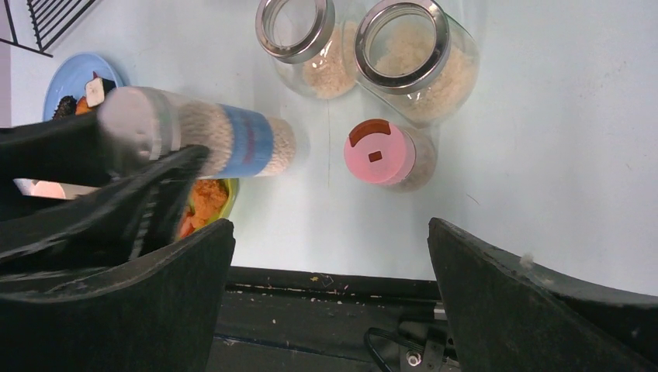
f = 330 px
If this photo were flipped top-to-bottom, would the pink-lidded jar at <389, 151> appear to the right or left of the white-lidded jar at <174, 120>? Right
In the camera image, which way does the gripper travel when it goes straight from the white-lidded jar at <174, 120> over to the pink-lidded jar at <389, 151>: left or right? Right
